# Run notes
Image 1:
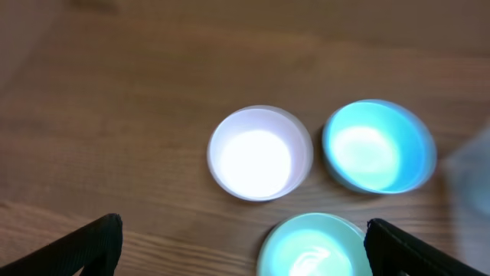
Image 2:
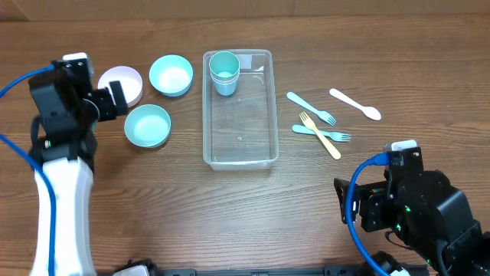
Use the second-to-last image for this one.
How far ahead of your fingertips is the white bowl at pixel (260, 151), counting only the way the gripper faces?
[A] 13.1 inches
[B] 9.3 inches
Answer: B
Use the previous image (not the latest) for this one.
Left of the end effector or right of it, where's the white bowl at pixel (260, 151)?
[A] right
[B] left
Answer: A
